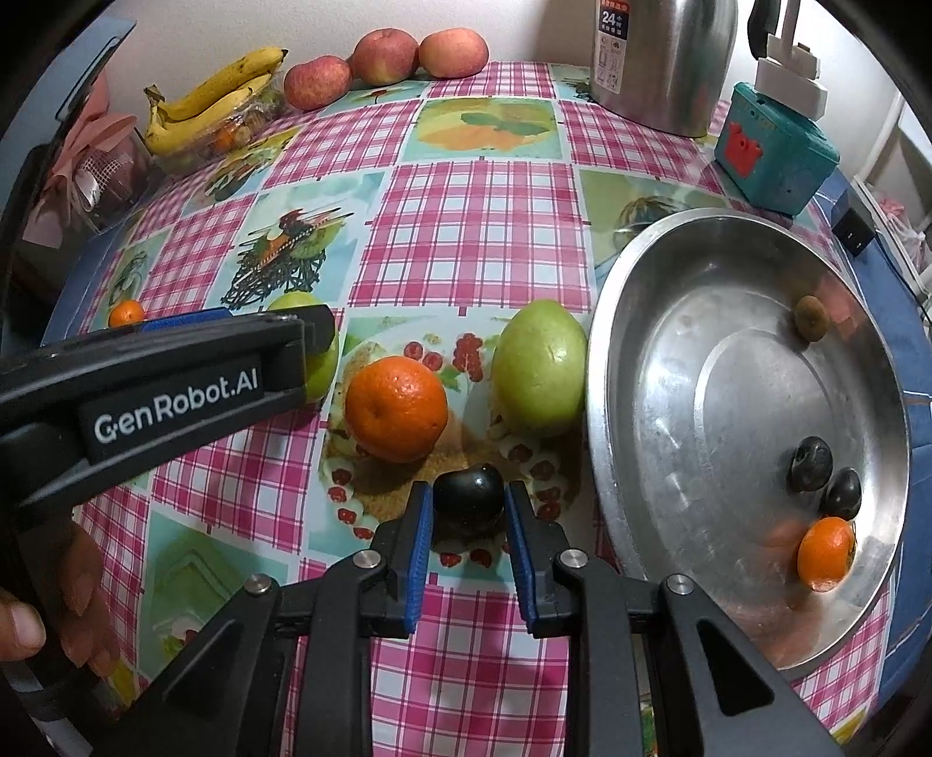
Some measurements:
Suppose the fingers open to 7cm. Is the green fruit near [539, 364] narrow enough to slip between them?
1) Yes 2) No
1
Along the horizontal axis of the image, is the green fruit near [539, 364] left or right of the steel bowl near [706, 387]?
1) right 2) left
2
